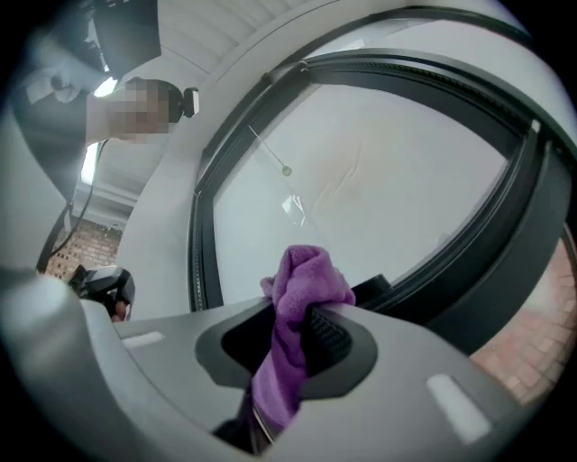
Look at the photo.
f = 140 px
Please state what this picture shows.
The picture shows a gripper holding a purple cloth in front of a large pale panel with a black frame, with a person visible at the left.
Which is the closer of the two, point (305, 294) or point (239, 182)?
point (305, 294)
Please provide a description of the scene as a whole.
A wide-angle camera looks past a grey gripper that is holding a purple cloth towards a smooth, pale panel set in a black frame. A person whose face is blurred appears at the left, wearing a dark device on the head. Bright lights and patches of brickwork are visible in the surroundings.
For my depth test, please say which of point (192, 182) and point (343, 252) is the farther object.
point (192, 182)
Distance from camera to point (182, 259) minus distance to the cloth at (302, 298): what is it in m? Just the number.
0.394
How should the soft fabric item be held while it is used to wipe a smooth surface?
Grip it firmly and press lightly.
